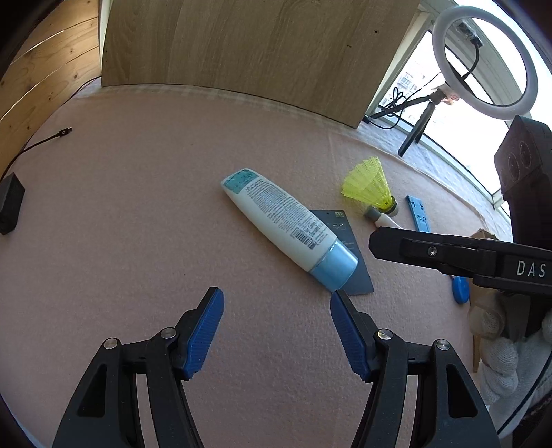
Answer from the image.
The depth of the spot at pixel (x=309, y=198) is 0.23 m.
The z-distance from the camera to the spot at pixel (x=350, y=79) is 0.28 m.
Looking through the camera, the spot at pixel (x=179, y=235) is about 0.17 m away.
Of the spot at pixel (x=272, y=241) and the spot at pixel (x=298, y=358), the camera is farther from the spot at pixel (x=272, y=241).
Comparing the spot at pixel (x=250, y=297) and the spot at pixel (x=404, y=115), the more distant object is the spot at pixel (x=404, y=115).
